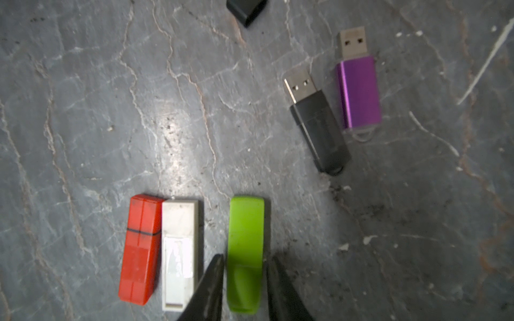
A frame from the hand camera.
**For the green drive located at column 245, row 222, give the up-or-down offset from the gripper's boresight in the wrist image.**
22 millimetres up

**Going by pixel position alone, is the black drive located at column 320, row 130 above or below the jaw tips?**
above

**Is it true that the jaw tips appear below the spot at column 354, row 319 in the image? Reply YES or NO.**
NO

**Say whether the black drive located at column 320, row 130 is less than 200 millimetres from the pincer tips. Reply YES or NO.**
YES

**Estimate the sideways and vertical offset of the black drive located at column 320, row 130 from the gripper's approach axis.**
35 millimetres right / 60 millimetres up

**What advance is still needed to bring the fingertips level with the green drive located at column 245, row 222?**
6 millimetres

